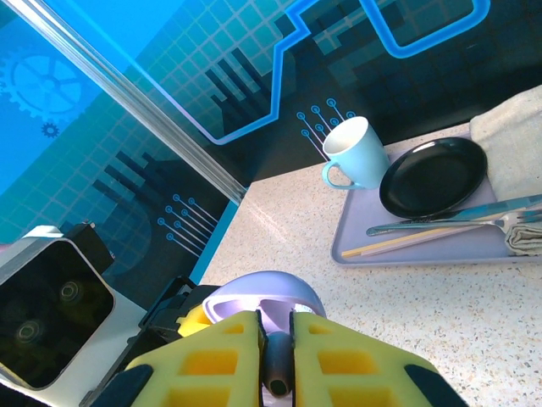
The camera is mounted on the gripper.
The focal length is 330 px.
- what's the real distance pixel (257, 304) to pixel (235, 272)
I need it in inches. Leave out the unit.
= 23.3
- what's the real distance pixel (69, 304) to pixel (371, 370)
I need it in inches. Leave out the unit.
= 4.5
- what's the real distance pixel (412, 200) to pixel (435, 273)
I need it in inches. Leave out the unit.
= 4.6
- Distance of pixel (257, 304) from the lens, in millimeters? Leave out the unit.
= 111
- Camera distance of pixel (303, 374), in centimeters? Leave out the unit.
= 6.0
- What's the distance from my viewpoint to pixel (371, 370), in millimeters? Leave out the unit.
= 66
